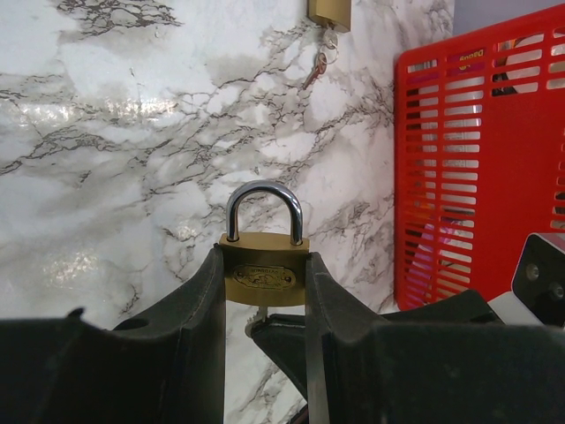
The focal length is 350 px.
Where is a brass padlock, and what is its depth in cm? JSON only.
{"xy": [263, 262], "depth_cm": 12.7}
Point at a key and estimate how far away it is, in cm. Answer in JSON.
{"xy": [320, 65], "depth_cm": 33.3}
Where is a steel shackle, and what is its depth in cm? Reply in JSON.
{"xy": [259, 185], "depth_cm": 12.9}
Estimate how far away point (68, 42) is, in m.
0.175
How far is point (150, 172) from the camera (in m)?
0.218
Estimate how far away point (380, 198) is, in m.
0.467
